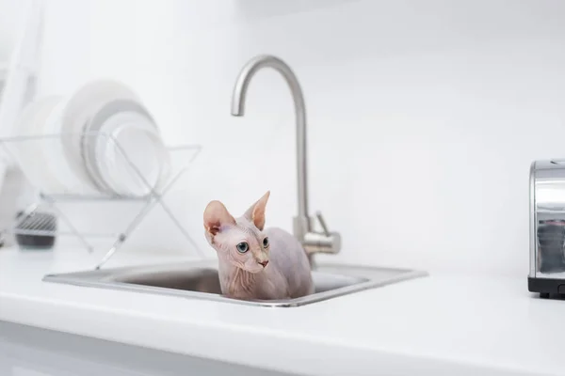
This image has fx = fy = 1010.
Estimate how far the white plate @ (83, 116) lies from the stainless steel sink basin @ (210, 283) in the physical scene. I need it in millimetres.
430 millimetres
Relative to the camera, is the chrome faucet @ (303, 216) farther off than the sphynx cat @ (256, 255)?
yes
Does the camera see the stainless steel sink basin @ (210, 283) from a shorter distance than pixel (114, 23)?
yes
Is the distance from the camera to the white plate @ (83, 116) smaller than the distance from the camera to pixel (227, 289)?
no
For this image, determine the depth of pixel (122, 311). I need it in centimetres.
124.8 centimetres
